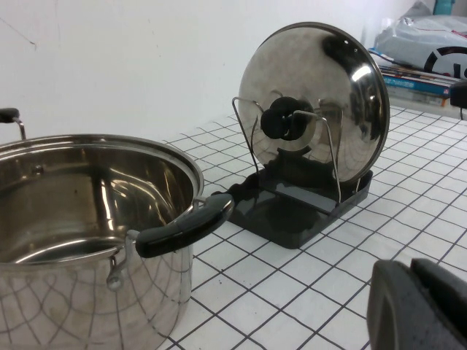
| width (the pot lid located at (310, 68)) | 19.4 cm |
